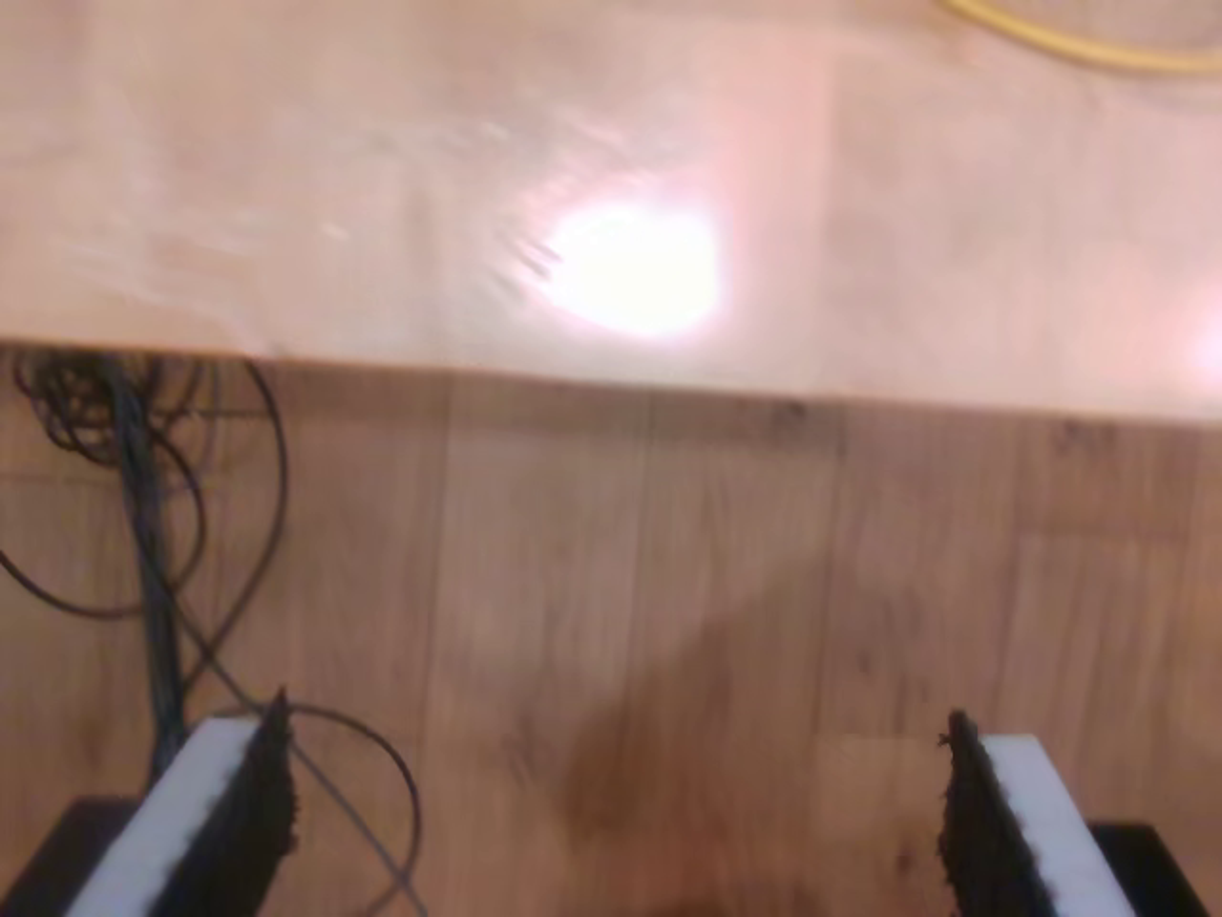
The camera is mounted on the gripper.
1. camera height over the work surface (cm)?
about 35.9 cm
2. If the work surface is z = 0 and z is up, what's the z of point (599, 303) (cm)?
about 0.0 cm
